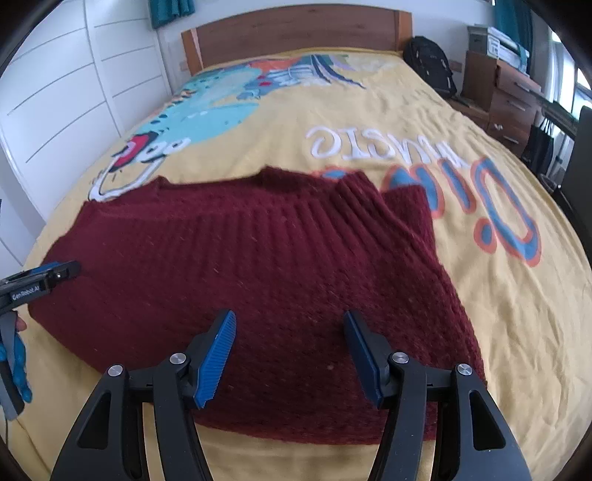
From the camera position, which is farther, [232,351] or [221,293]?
[221,293]

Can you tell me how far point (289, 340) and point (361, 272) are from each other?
65 millimetres

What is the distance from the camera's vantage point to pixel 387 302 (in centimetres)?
13.0

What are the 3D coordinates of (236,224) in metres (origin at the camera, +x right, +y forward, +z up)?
(-0.046, 0.184, 0.023)

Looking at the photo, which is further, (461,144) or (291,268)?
(461,144)

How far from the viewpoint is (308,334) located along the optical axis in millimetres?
121

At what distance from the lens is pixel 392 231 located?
0.158 metres

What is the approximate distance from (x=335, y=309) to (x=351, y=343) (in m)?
0.032

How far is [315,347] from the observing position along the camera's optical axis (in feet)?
0.381

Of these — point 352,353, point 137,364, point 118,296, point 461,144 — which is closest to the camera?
point 352,353

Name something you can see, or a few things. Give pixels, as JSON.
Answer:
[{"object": "black backpack", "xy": [429, 62]}, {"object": "wooden headboard", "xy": [296, 33]}]

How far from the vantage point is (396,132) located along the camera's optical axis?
341mm

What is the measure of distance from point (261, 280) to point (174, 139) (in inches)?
18.72

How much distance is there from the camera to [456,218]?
19.3 cm

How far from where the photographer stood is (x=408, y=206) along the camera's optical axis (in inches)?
6.69

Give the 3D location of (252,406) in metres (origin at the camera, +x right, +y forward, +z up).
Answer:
(-0.021, 0.101, -0.083)

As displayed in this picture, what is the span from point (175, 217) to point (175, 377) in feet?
0.590

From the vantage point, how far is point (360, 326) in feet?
0.311
